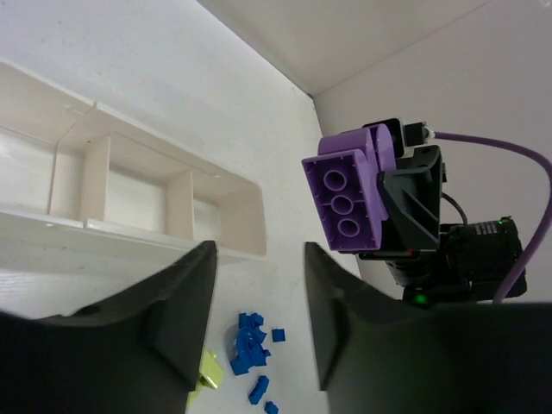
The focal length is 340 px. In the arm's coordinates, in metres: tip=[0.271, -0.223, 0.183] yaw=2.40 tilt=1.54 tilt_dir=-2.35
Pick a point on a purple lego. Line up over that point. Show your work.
Purple lego: pixel (341, 176)
Going straight down, the gripper lands at: (64, 324)
Offset right in the picture: about 0.039 m
Offset up in the picture: about 0.058 m
Picture right, in the arm's axes = (cos(yaw), sin(yaw)) = (cos(2.40), sin(2.40)) = (-0.737, 0.675)
Picture up, in the arm's axes = (-sin(yaw), cos(yaw)) = (-0.675, -0.737)
Move = offset right * picture right + offset up * picture up = 0.039 * (-0.737, 0.675) + 0.058 * (-0.675, -0.737) = (-0.068, -0.016) m
Goal = tip + move = (0.271, -0.223) + (-0.068, -0.016) = (0.203, -0.239) m
Distance to move = sqrt((-0.068)^2 + (-0.016)^2) = 0.070 m
Lined up before the move (within 0.02 m)? 0.070 >= 0.02, so no
